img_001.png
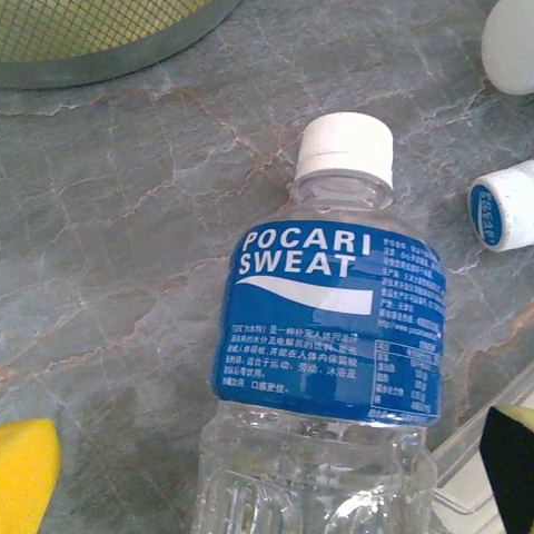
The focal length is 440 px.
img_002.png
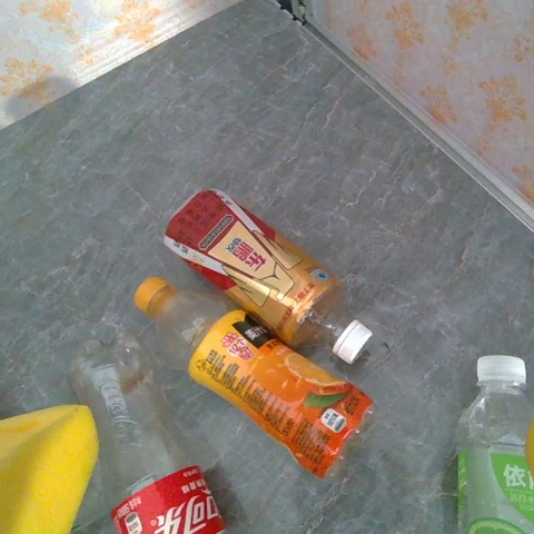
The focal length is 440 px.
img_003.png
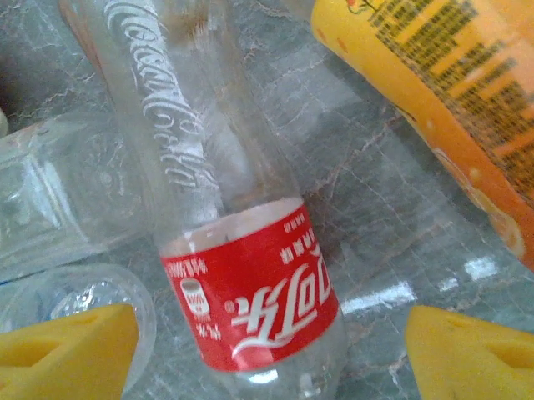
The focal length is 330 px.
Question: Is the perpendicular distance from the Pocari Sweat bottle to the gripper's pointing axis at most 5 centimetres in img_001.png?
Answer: yes

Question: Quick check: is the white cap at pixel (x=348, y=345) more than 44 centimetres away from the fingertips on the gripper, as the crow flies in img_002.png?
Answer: no

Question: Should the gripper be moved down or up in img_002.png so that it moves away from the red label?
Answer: up

